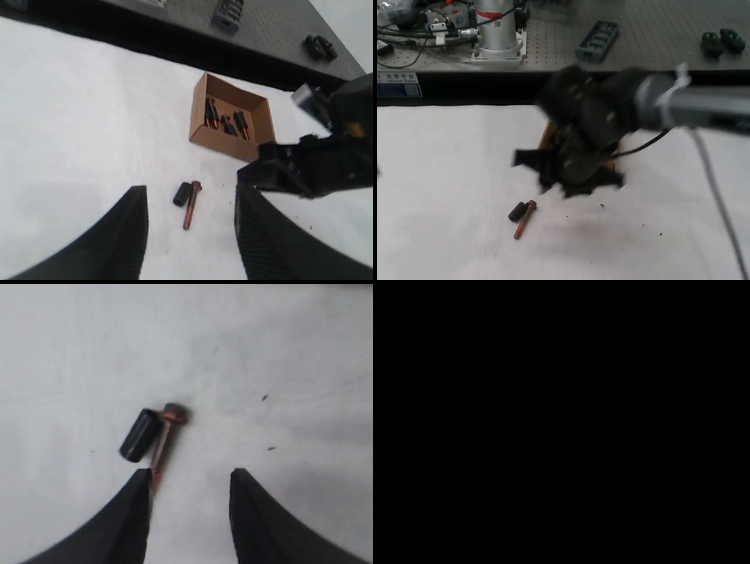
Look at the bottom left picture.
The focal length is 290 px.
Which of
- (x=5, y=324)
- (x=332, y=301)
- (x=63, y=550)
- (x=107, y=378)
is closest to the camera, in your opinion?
(x=63, y=550)

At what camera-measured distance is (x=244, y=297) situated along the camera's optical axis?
0.588ft

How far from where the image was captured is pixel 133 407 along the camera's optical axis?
0.694ft

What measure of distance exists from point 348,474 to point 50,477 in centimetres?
22.3

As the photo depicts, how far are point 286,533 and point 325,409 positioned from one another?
12.3 cm

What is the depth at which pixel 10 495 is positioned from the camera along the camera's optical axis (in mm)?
255

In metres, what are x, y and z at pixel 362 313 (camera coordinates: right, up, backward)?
(0.097, 0.055, -0.161)

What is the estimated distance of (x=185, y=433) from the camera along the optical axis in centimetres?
20.1

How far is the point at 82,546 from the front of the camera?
63 mm

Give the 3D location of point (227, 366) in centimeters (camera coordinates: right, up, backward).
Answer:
(2.5, 2.9, -18.8)

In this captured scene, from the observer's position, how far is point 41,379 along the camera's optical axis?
0.771 feet

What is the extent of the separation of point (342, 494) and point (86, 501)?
18.6 cm

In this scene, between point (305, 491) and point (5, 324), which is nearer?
point (305, 491)

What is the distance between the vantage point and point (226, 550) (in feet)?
0.656

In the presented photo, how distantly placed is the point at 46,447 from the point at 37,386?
0.166 feet

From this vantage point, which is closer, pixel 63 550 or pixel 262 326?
pixel 63 550

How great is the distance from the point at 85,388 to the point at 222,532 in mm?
147

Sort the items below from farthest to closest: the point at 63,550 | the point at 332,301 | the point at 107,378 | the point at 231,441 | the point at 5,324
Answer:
1. the point at 5,324
2. the point at 107,378
3. the point at 231,441
4. the point at 332,301
5. the point at 63,550

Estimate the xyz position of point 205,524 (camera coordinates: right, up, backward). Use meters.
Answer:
(0.012, -0.080, -0.203)

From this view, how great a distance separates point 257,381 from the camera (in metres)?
0.183

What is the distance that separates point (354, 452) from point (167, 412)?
118 mm

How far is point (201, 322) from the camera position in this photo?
7.46 inches

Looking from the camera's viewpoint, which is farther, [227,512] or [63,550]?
[227,512]
